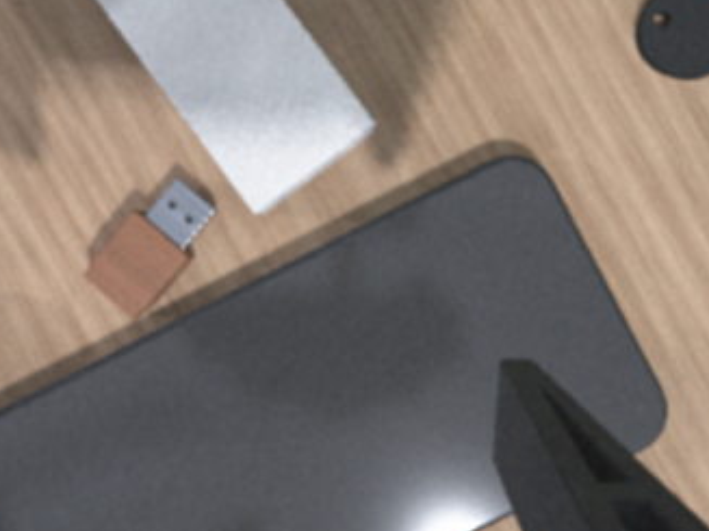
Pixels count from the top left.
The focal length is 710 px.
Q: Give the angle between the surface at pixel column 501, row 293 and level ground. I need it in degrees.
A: 0°
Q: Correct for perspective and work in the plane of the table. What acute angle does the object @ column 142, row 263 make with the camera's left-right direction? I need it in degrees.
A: 50°
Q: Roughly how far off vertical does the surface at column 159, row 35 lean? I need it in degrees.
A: 90°
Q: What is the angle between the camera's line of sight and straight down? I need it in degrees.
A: 5°
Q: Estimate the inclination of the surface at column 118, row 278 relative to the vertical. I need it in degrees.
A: 87°
